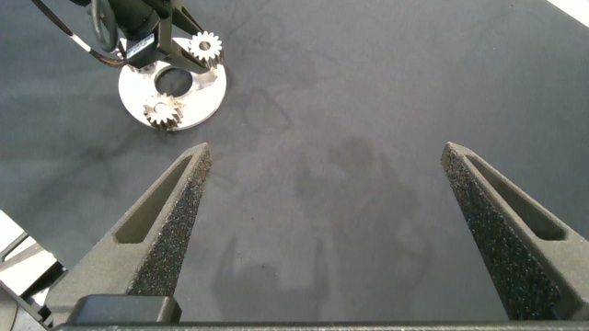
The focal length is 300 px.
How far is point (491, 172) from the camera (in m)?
0.102
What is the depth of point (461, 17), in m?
0.501
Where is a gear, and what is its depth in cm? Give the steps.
Position in the image: (205, 47)
Edges: (198, 60), (218, 37)
Size in the image = sqrt((218 - 198)^2 + (60 - 37)^2) = 30 px
Actual size: about 3.9 cm
Distance = focal length * actual size / size in the image = 300 * 3.9 / 30 = 39.0 cm
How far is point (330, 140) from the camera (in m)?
0.410
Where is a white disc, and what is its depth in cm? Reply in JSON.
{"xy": [201, 100], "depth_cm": 39.6}
